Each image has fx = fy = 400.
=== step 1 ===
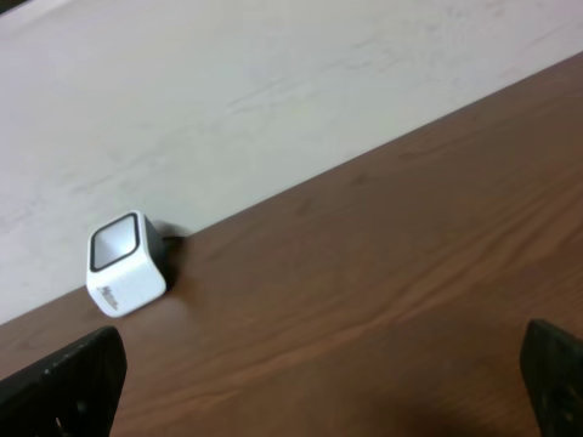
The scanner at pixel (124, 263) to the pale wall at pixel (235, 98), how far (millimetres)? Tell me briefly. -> I'd say 262 mm.
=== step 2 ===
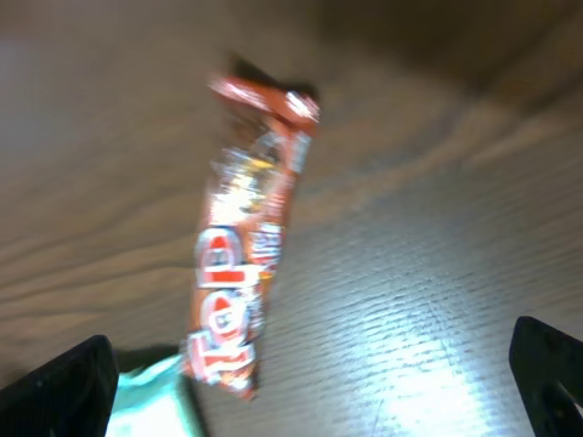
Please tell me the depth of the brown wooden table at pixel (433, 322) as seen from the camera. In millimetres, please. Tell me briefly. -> Approximately 194 mm.
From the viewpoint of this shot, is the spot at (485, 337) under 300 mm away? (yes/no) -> Yes.
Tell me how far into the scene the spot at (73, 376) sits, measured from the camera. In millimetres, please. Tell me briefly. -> The camera is 81 mm from the spot at (73, 376).
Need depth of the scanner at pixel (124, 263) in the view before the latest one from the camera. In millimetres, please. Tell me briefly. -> That's 493 mm.
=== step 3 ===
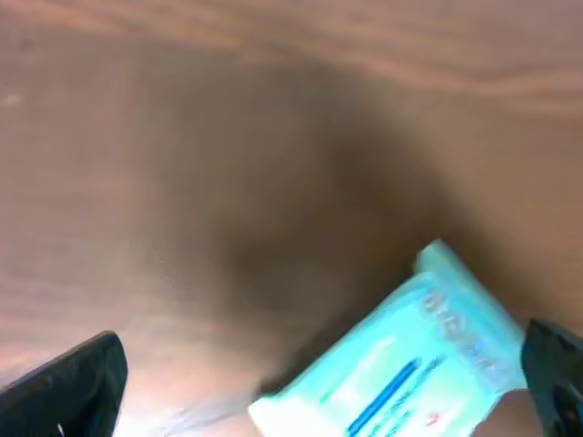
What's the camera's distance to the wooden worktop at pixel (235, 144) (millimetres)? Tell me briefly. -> 233 mm from the camera.
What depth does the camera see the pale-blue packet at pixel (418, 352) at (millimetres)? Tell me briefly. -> It's about 190 mm away.
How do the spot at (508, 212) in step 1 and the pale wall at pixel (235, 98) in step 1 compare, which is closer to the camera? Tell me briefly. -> The closer one is the spot at (508, 212) in step 1.
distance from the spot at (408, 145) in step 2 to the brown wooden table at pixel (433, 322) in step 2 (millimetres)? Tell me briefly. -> It's about 88 mm.
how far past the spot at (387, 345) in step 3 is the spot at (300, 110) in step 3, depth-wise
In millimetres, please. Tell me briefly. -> 55 mm more distance.
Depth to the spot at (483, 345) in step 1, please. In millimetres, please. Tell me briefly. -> It's about 260 mm away.
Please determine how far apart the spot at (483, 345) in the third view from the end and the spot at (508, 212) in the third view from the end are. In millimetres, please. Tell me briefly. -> Approximately 153 mm.
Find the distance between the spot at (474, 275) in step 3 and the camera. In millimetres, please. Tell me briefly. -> It's 233 mm away.
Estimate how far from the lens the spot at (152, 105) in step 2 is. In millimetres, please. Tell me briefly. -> 222 mm.
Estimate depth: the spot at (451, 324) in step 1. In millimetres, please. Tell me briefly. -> That's 286 mm.
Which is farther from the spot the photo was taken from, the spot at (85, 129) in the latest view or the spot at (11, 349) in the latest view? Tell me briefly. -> My answer is the spot at (85, 129) in the latest view.
